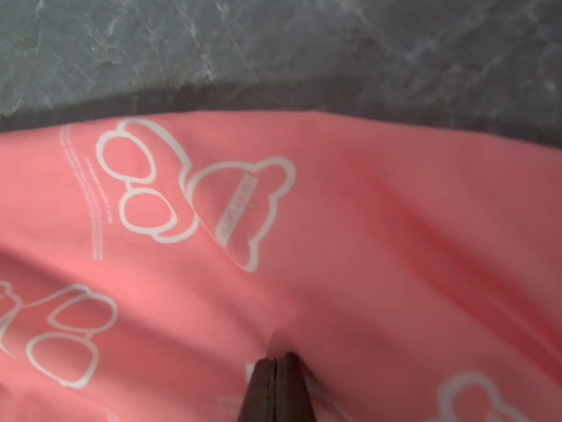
Distance of the surface at (43,275) from camera < 20 centimetres? Reply YES or NO. Answer: YES
Checking: how far is the surface at (15,104) from my camera right now? (in cm) Digits only. Answer: 13
Guess how far the surface at (340,349) is from the lens. (in cm) Digits only. Answer: 9
Camera-to-surface at (289,292) range? (in cm) Digits only. Answer: 9
does the surface at (226,380) sit further than 5.5 centimetres away from the lens
Reply YES or NO. Answer: YES
